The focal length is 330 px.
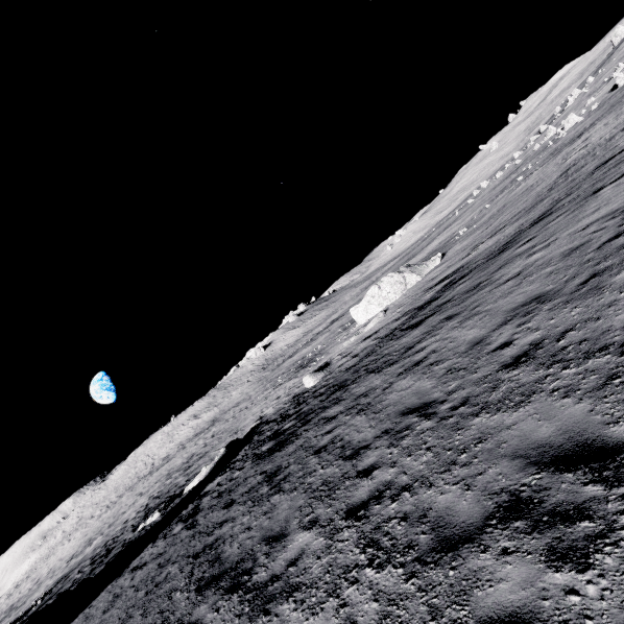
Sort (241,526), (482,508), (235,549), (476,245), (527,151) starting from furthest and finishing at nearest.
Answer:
(527,151) > (476,245) > (241,526) > (235,549) > (482,508)

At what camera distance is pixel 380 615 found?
369cm

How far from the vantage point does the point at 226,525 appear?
9.53 m

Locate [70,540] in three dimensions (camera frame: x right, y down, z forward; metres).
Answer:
(-43.69, 41.33, 60.76)

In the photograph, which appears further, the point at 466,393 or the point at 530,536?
the point at 466,393

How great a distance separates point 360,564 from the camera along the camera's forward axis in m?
4.58

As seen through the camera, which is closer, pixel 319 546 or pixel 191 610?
pixel 319 546

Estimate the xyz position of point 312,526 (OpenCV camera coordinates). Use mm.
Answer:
(11, 4057, 6312)

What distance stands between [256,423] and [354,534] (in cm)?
2254

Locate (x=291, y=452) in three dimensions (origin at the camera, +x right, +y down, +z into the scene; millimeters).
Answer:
(-704, 4885, 11600)

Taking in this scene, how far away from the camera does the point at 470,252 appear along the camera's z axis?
22690 mm

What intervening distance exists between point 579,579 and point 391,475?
343 cm

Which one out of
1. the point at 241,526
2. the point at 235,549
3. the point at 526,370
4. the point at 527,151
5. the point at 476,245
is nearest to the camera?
the point at 526,370

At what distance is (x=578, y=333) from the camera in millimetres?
5830

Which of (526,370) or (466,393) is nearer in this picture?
(526,370)

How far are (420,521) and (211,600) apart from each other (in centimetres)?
464

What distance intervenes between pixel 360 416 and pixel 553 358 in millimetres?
5530

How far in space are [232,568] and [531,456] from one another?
20.8 ft

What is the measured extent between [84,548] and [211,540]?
4920 centimetres

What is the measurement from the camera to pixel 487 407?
5773 mm

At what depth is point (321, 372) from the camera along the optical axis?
2291cm

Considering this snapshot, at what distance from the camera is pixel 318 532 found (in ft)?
19.6

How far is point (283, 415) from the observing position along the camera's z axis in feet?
65.4
